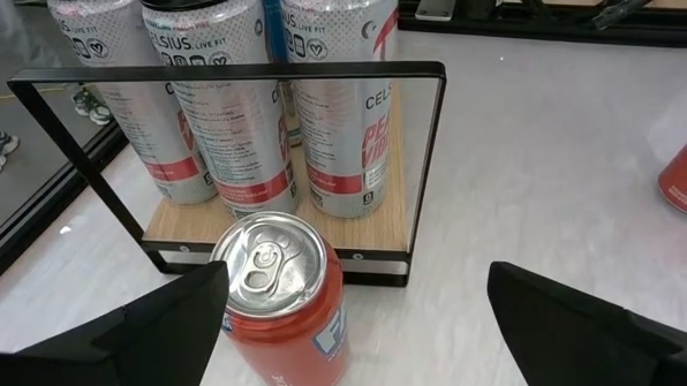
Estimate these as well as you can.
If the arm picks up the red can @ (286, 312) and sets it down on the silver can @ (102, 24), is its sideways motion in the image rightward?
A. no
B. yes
A. no
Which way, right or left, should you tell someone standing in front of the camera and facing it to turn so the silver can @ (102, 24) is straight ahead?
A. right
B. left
A. right
